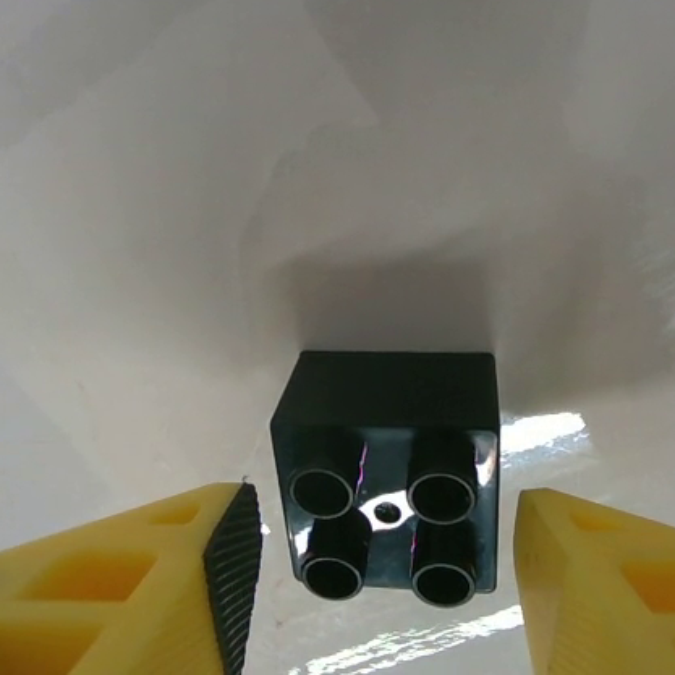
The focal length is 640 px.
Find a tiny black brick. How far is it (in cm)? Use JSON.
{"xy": [390, 465], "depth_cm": 8.6}
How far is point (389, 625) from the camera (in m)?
0.130
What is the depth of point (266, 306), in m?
0.101
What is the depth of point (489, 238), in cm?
9.2
